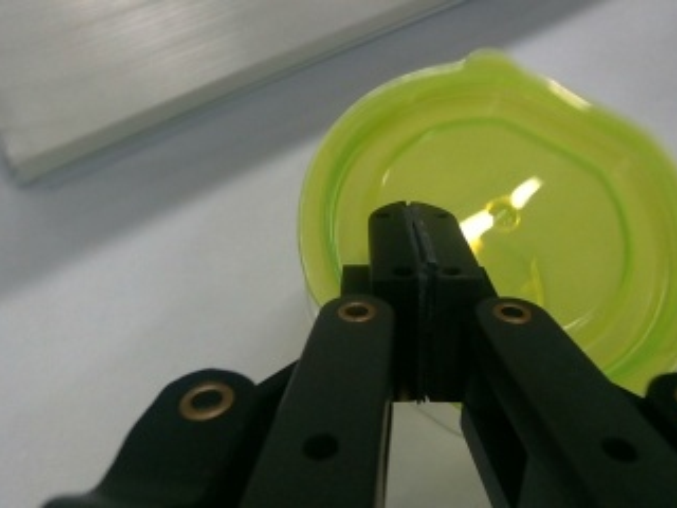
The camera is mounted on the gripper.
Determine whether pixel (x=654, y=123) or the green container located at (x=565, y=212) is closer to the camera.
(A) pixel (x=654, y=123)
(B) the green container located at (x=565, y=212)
B
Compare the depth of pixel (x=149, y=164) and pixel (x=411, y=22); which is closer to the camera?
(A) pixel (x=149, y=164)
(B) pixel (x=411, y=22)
A
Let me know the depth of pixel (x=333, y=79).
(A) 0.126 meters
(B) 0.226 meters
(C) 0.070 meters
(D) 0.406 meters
B
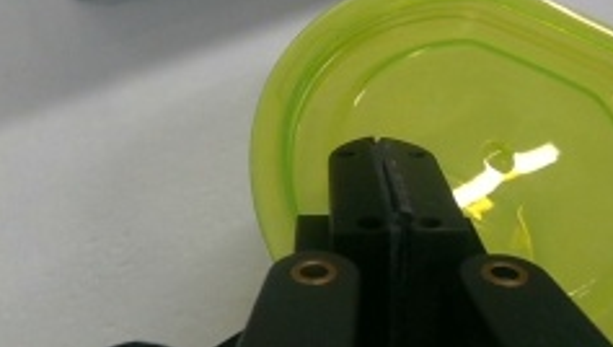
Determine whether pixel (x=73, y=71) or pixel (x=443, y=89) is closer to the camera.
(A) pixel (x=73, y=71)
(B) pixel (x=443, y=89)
B
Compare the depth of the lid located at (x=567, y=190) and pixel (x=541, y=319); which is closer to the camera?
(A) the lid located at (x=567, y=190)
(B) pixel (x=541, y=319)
B
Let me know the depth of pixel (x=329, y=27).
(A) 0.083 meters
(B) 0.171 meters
B
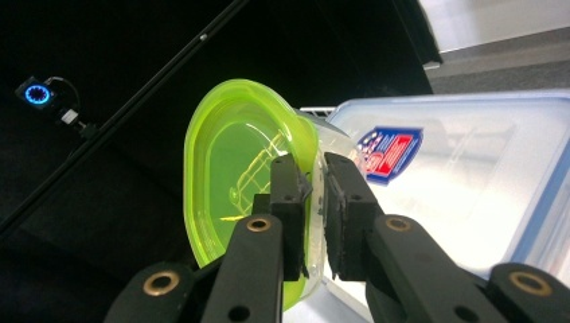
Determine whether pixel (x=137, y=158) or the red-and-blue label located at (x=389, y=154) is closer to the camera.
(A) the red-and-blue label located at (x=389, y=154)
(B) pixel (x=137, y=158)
A
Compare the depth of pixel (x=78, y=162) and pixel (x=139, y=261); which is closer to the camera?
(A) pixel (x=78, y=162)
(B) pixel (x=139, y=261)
A
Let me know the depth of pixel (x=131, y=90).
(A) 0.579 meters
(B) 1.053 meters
B
